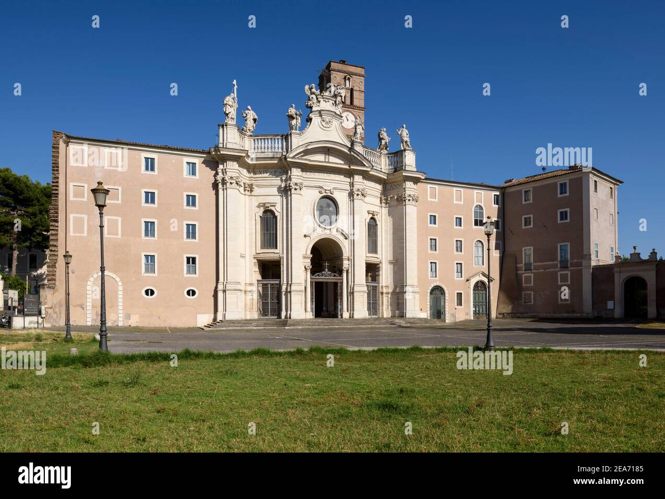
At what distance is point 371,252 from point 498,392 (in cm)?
3691

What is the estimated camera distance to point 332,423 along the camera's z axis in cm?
775

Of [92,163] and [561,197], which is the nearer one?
[92,163]

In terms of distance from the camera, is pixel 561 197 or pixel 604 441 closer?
pixel 604 441

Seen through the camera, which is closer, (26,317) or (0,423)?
(0,423)

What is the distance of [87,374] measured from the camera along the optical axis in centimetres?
1288

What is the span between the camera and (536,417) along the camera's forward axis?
8010mm

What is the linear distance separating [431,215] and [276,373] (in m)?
38.9

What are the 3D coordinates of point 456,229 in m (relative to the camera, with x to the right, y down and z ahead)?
(12.08, -1.93, 51.19)

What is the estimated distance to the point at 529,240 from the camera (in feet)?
169

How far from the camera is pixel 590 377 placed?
39.6 feet

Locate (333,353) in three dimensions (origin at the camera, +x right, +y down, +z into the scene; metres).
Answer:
(0.03, 3.56, 18.00)

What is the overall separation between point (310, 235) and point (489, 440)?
3671cm

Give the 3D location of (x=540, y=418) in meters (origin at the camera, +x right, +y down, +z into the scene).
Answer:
(3.15, 2.57, 7.95)

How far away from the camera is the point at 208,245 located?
40721 mm

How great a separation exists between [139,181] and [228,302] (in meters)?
11.1

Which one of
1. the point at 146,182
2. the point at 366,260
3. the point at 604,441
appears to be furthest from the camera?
the point at 366,260

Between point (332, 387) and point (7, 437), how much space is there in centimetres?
590

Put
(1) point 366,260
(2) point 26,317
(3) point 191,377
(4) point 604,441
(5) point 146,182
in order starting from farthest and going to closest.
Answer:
(1) point 366,260 → (5) point 146,182 → (2) point 26,317 → (3) point 191,377 → (4) point 604,441

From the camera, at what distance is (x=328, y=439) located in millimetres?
6816

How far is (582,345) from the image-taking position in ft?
67.8

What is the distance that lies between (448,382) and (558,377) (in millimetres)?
2739

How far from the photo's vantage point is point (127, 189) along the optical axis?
38.2 meters
